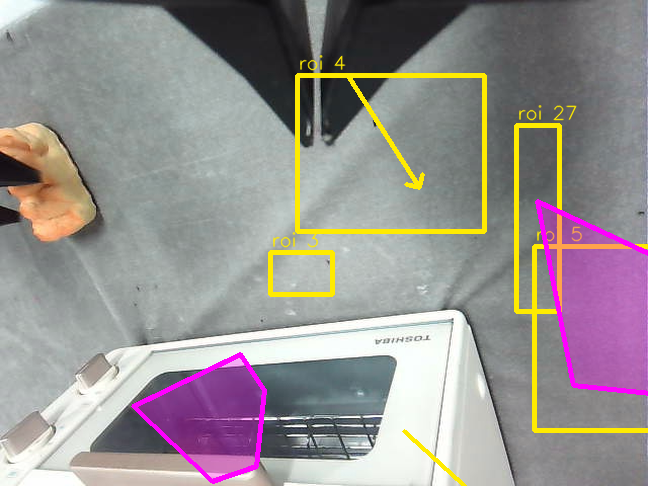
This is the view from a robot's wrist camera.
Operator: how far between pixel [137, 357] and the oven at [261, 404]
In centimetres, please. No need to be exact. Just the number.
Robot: 13
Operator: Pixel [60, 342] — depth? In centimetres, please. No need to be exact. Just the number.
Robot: 57
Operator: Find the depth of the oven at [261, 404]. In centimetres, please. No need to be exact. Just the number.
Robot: 46
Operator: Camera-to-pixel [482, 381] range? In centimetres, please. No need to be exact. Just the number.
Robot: 33
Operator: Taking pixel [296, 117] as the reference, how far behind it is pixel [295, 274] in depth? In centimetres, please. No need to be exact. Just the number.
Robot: 30
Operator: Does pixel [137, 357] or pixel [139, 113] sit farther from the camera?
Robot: pixel [137, 357]
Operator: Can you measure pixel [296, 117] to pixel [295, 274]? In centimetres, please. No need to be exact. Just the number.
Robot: 31
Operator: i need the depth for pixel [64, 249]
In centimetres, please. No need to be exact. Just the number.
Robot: 49
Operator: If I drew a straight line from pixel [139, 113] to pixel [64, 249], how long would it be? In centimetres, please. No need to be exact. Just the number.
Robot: 20
